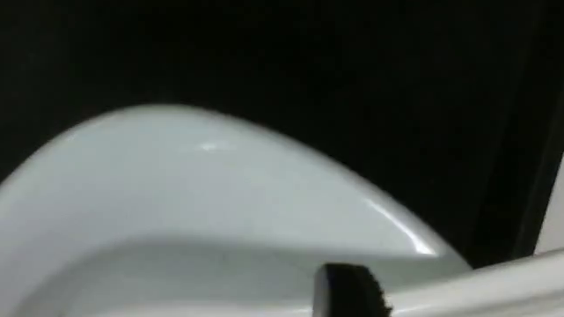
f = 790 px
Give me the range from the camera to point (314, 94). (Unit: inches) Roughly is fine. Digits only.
8
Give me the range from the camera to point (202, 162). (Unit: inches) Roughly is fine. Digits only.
7
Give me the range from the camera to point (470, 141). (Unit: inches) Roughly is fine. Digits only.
9
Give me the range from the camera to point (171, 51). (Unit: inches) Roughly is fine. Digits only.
8
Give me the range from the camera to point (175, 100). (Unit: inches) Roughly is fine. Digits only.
8
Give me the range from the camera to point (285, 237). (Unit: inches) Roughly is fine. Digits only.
7
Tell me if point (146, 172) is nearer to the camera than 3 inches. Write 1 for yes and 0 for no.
0
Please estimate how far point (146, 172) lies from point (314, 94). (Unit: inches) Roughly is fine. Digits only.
2
